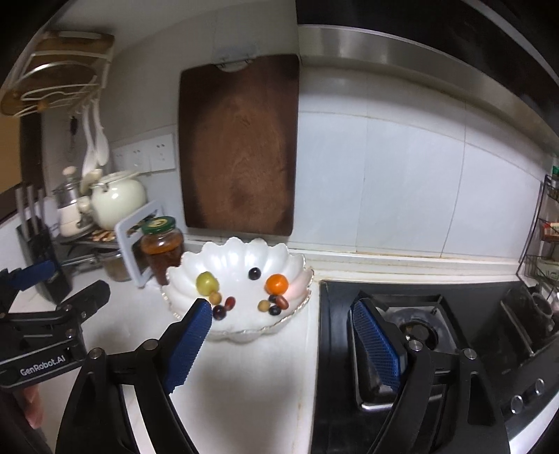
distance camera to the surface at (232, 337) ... 28 cm
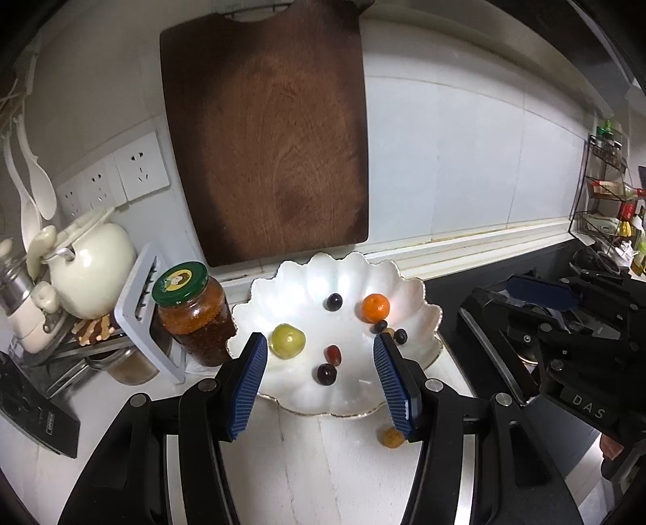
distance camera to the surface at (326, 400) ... 28 cm
